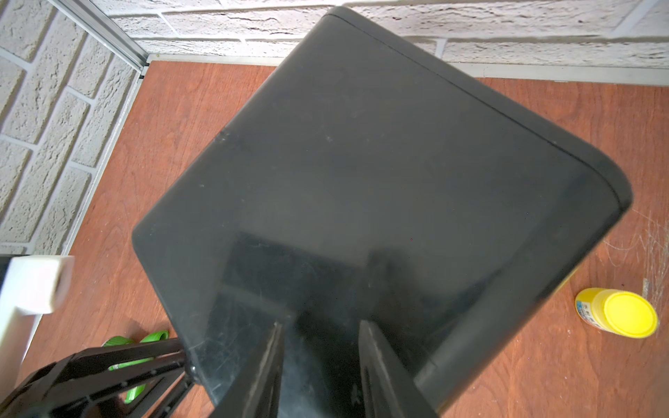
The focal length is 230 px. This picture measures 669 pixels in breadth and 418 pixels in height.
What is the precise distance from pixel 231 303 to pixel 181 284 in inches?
1.36

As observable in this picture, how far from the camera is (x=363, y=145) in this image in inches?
4.98

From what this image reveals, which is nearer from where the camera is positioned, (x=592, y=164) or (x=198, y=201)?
(x=592, y=164)

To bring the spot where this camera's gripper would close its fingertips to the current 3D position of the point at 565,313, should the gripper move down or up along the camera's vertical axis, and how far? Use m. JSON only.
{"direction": "down", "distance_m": 0.045}

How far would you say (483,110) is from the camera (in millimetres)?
112

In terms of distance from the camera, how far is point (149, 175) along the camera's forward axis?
16.04 inches

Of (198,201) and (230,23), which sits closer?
(198,201)

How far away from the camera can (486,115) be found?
0.366 feet

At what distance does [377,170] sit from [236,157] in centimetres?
8.7

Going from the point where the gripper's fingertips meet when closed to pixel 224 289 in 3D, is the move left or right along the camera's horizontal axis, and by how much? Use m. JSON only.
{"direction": "left", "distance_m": 0.053}

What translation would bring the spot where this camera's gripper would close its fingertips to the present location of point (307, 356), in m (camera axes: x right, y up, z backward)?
(-0.009, -0.011, -0.009)

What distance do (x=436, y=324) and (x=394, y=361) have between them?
0.098 feet

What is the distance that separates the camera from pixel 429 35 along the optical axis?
30.1 cm

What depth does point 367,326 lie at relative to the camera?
0.301 feet

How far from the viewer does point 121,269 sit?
37.4 cm

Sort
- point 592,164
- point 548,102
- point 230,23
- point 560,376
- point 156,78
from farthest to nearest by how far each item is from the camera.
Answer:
point 156,78, point 230,23, point 548,102, point 560,376, point 592,164

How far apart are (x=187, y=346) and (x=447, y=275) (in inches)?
5.14

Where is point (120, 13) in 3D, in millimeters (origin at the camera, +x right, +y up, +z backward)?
(-364, 322, -418)

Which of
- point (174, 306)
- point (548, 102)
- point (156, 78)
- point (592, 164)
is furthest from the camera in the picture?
point (156, 78)

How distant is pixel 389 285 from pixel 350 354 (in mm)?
32

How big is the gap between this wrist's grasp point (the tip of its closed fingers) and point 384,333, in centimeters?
2.5

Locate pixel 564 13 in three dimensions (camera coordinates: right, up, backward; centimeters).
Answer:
(24.7, 18.5, -24.1)

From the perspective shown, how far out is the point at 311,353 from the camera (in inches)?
4.09

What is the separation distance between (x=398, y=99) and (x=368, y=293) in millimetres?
95

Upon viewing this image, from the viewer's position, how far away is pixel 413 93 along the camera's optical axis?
0.125 m

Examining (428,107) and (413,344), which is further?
(428,107)

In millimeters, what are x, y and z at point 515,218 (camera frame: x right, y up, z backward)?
(80, -5, -98)
